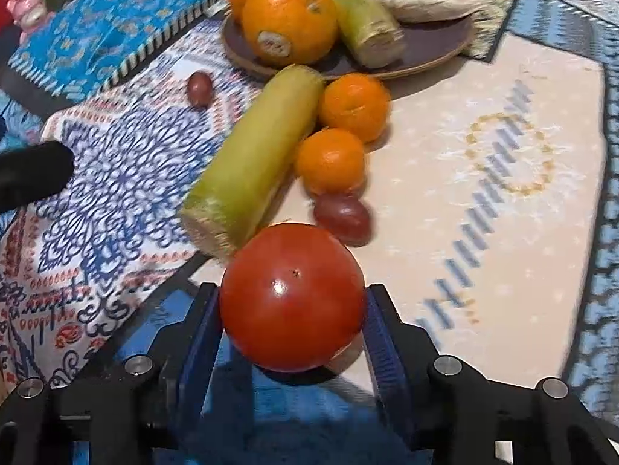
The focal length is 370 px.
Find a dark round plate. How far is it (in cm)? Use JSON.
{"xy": [432, 45], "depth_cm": 22.4}
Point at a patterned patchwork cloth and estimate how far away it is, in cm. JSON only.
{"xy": [570, 225], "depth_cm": 14.9}
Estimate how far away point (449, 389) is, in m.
0.07
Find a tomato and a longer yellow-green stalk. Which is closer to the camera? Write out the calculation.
Tomato: at (291, 290), depth ≈ 10.2 cm
Longer yellow-green stalk: at (224, 205), depth ≈ 15.2 cm
Comparison: 10.2 < 15.2
Closer to the camera: tomato
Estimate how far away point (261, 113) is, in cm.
17.9
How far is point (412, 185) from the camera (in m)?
0.17
